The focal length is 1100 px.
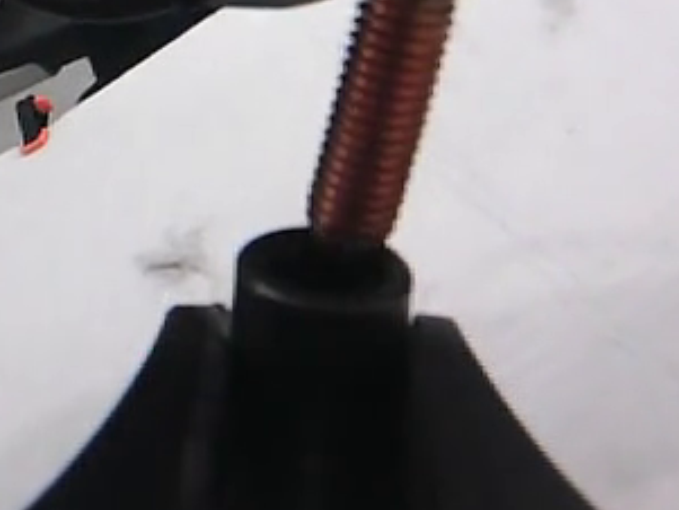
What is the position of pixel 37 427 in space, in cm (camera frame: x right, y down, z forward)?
(-12.3, 6.9, 46.2)

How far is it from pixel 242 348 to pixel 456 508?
31 millimetres

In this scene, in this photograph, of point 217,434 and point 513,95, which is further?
point 513,95

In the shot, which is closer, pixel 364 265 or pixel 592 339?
pixel 364 265

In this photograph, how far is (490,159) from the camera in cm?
43.2

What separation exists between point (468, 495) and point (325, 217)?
1.18 inches

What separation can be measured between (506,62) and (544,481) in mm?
403

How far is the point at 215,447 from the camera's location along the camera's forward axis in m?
0.09

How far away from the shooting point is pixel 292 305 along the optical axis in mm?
101

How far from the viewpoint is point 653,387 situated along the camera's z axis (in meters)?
0.32

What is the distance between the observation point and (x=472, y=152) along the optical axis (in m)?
0.44

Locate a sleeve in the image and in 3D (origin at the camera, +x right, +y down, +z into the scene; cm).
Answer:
(305,432), at (-0.3, 1.6, 10.4)

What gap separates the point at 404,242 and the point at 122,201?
0.640ft

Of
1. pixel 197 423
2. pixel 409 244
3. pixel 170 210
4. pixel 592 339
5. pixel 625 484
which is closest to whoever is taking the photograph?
pixel 197 423

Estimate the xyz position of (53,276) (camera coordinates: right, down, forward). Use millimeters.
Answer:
(-140, 10, 544)

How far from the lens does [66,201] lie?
0.60m

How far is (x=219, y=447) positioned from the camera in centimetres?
9.1

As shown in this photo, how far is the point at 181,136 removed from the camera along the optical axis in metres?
0.58
